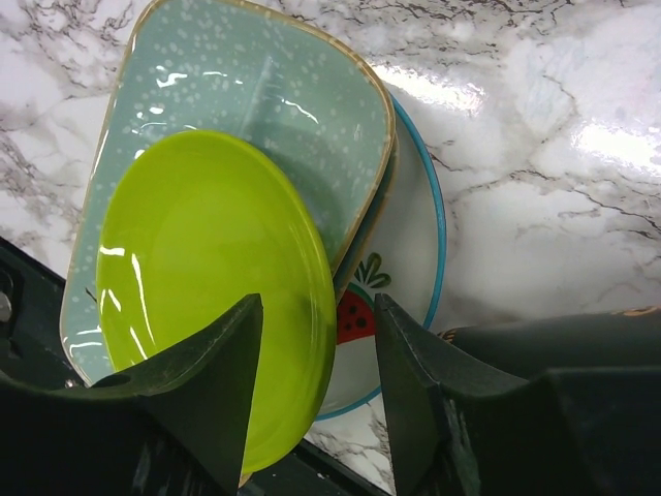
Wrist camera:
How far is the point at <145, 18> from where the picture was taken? 6.9 inches.
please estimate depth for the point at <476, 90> 7.3 inches.
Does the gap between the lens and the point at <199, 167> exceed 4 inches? Yes.
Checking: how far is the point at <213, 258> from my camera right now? 7.3 inches.
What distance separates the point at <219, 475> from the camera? 3.6 inches.
